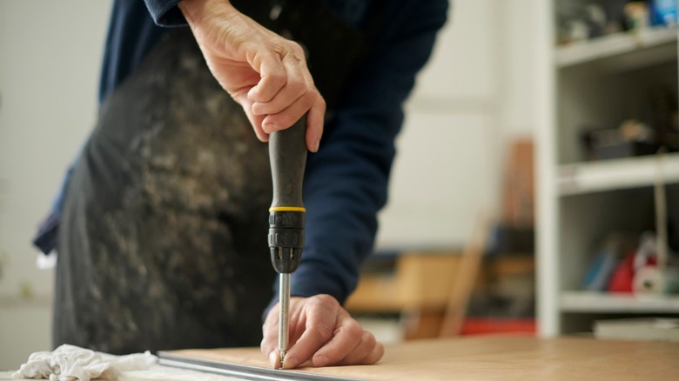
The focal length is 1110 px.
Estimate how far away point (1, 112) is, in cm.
102.3
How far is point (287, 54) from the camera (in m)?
0.872
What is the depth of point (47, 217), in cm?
116.0
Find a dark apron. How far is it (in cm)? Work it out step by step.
Location: (165, 216)
Edges: (150, 349), (189, 30)
Span in pixels = sqrt((189 - 150)^2 + (349 - 30)^2) = 321 px
True span: about 32.0 cm
Depth = focal length * true span / span in pixels = 1110 * 32.0 / 321 = 110.7 cm
